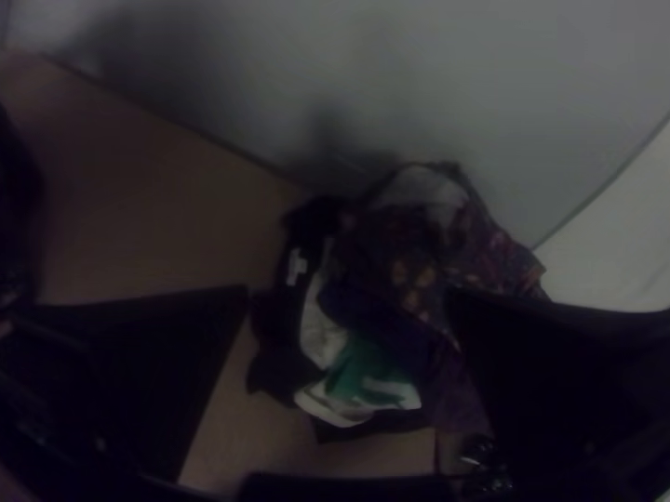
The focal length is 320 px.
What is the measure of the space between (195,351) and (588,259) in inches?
38.96

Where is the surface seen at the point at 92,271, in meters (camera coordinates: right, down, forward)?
(-0.307, 0.037, 0.320)

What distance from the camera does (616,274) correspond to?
2.363 feet

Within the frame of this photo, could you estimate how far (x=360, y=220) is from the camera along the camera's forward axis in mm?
264

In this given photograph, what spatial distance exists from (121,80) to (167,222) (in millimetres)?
460

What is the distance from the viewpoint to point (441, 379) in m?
0.251

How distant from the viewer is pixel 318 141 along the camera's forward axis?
621mm

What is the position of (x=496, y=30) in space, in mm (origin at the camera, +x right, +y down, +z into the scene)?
(262, -353, 377)

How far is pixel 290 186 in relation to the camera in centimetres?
57.2

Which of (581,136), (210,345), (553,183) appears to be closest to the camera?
(210,345)

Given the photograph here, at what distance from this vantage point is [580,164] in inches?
20.88

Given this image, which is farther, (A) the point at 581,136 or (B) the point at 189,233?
(A) the point at 581,136

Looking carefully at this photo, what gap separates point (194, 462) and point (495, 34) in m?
0.725

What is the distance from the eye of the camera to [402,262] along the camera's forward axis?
24.3 cm

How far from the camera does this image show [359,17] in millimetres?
413

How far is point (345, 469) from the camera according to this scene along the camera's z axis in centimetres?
33.4

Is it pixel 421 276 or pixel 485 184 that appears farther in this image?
pixel 485 184

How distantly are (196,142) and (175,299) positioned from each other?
0.536 m

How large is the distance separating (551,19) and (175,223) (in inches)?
26.95

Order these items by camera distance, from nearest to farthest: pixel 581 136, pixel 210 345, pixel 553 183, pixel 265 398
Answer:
pixel 210 345 < pixel 265 398 < pixel 581 136 < pixel 553 183

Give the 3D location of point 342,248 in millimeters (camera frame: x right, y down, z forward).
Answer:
(7, -2, 269)

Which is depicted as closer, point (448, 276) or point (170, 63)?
point (448, 276)

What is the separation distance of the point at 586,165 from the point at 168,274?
0.816 metres
